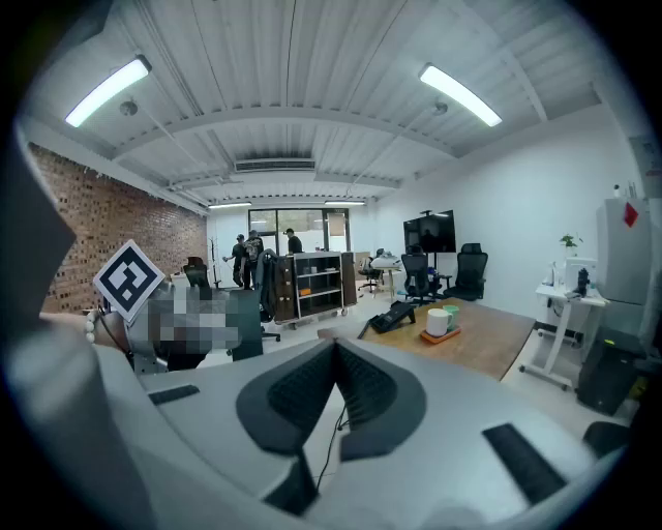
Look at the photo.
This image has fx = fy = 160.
**Question:** which of the spot at 274,284 and the spot at 357,255 does the camera see from farther away
**Answer:** spot at 357,255

**Question:** Seen from the camera, which is farther off, the spot at 274,228 or the spot at 300,288?
**Answer:** spot at 274,228

**Question:** Any idea how far the spot at 274,284 is from the spot at 429,296? Answer in meters. Number only.
**Answer:** 2.65

**Question:** is the spot at 367,197 behind the spot at 317,301 depth-wise
(yes/no)
**Answer:** yes

**Question:** Say how far the spot at 367,197 is from the spot at 300,288. Answer in meters. Number only.
**Answer:** 3.86

**Question:** Give me the range from the camera to the spot at 429,296. Answer in meters. Number only.
**Answer:** 2.59

**Question:** I want to know how far the spot at 274,228 is from the spot at 317,301. Answer in meters. Number only.
**Answer:** 3.10

